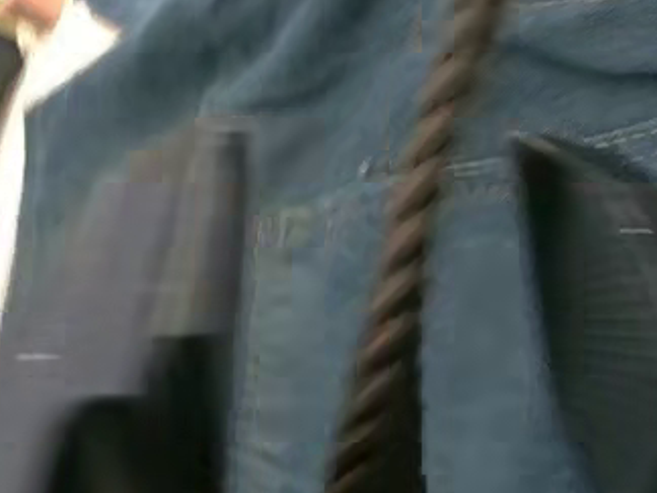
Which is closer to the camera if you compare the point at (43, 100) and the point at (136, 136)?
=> point at (136, 136)
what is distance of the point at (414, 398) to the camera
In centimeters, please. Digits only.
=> 8.2
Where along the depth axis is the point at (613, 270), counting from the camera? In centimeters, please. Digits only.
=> 7.3
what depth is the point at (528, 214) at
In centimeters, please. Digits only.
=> 9.6
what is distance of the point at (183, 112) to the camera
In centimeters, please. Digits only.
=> 33.1
